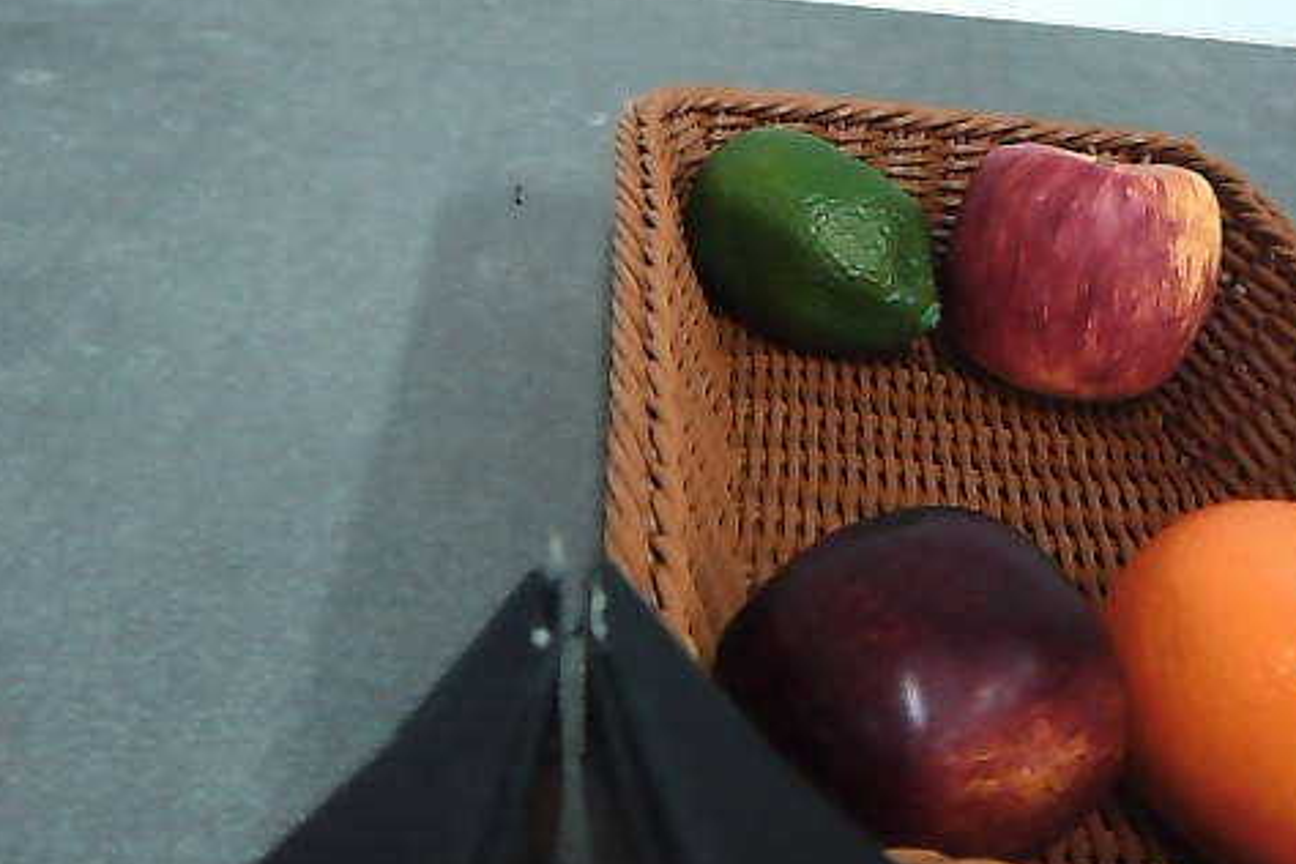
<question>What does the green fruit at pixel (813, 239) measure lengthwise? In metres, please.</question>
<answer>around 0.083m</answer>
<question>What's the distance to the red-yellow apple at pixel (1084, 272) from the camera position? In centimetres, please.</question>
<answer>Depth: 32.8cm.</answer>
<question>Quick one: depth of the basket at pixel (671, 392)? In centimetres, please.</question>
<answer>Its depth is about 25.6cm.</answer>
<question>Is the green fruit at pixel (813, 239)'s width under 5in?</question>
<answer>yep</answer>
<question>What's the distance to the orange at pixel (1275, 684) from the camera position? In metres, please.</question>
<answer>The depth is 0.206m.</answer>
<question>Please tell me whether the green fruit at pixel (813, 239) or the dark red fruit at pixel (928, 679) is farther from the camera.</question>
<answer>The green fruit is farther.</answer>
